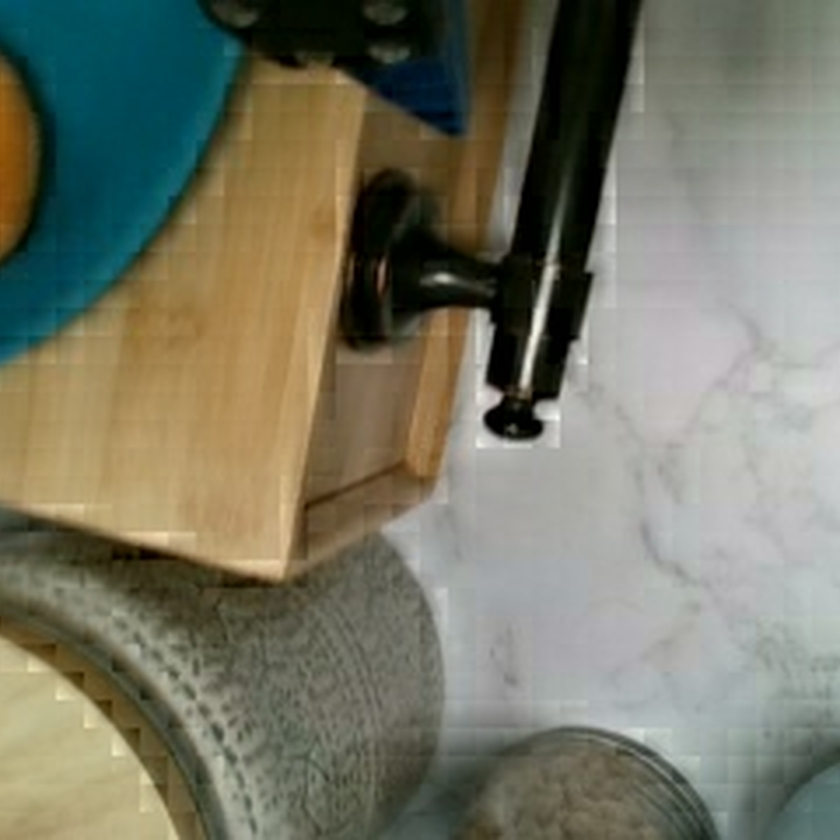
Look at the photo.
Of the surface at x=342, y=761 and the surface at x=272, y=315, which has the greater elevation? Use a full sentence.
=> The one that's higher is the surface at x=272, y=315.
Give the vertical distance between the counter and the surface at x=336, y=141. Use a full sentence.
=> The surface at x=336, y=141 is 131 millimetres above the counter.
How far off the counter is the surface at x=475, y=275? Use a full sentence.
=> The surface at x=475, y=275 is 89 millimetres above the counter.
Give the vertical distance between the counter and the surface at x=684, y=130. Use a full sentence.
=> Relative to the counter, the height of the surface at x=684, y=130 is 0 millimetres.
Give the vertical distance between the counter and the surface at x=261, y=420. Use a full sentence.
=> Relative to the counter, the height of the surface at x=261, y=420 is 130 millimetres.
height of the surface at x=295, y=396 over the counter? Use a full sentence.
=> The surface at x=295, y=396 is 130 millimetres above the counter.
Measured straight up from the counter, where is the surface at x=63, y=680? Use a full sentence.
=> Measured up from the counter, the surface at x=63, y=680 is at 152 millimetres.
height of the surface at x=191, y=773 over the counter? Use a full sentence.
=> Measured up from the counter, the surface at x=191, y=773 is at 142 millimetres.
